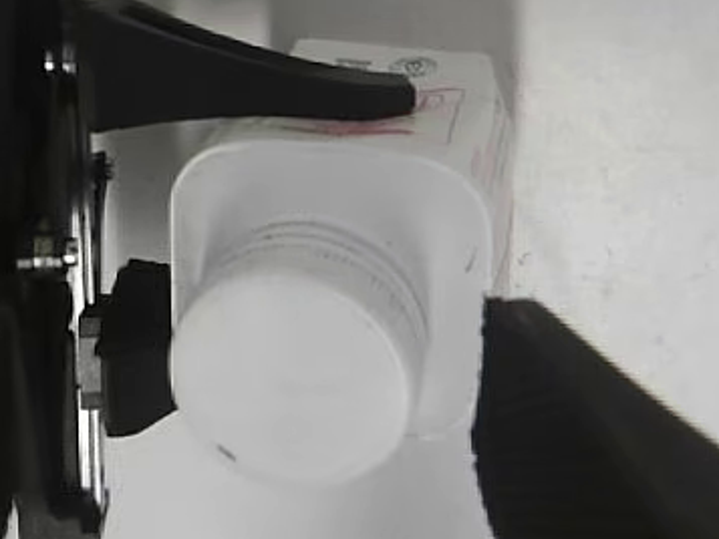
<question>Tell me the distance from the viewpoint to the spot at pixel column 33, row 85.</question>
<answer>Depth: 198 mm.</answer>
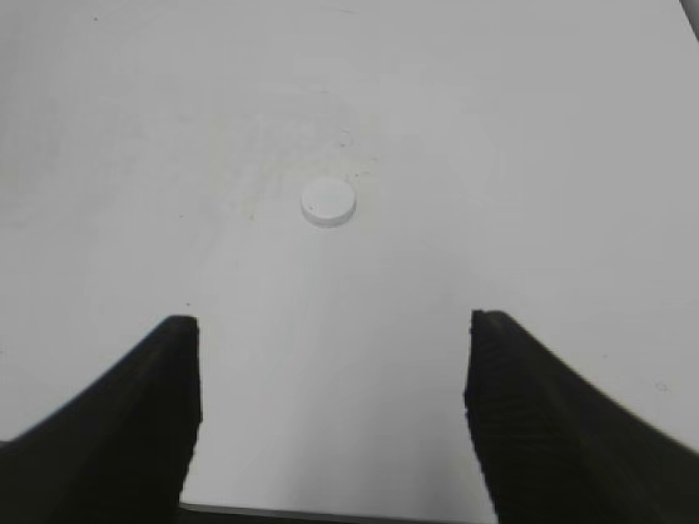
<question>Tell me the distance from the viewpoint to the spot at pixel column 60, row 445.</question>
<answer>Depth: 77 mm.</answer>
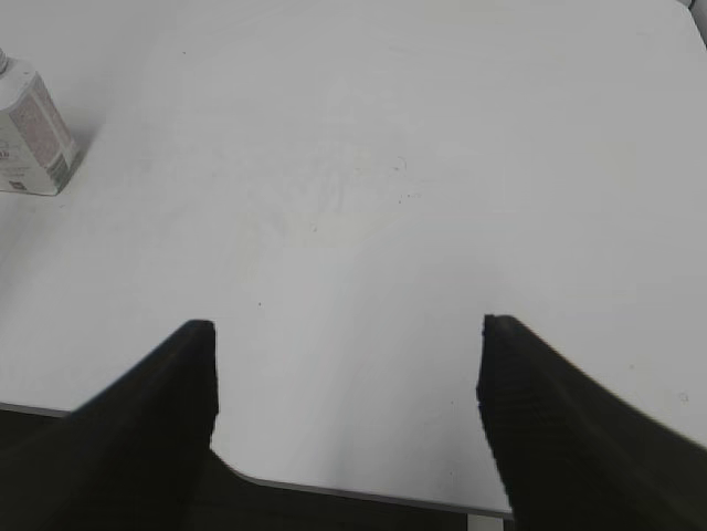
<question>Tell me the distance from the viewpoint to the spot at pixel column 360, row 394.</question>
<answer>Depth: 351 mm.</answer>
